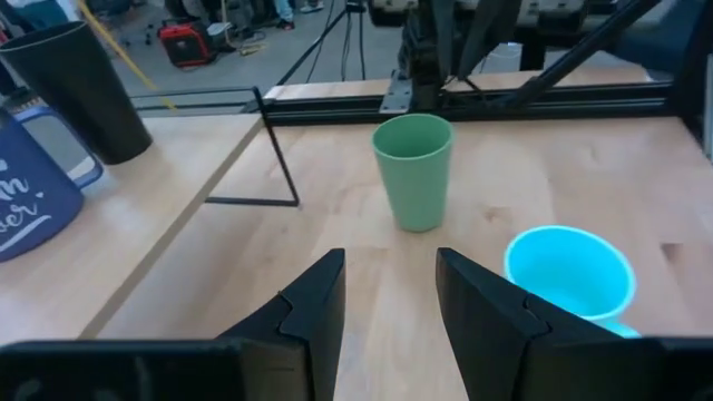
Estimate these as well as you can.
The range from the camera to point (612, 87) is 568 mm.
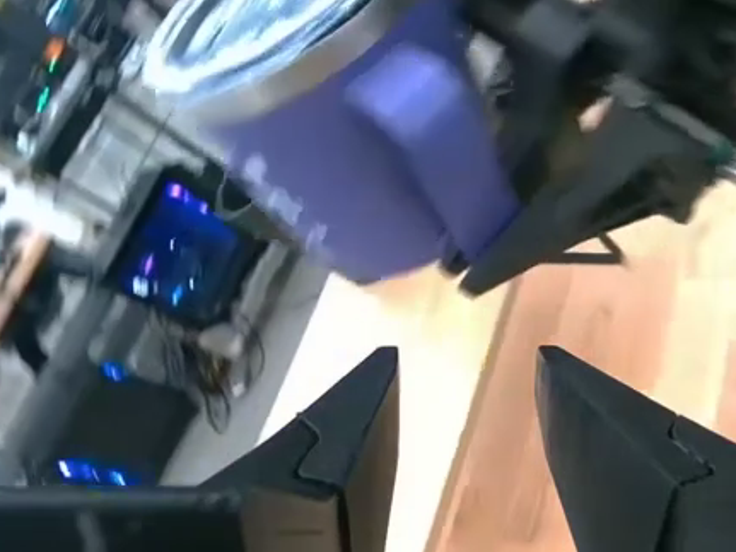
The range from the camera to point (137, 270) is 2160 mm.
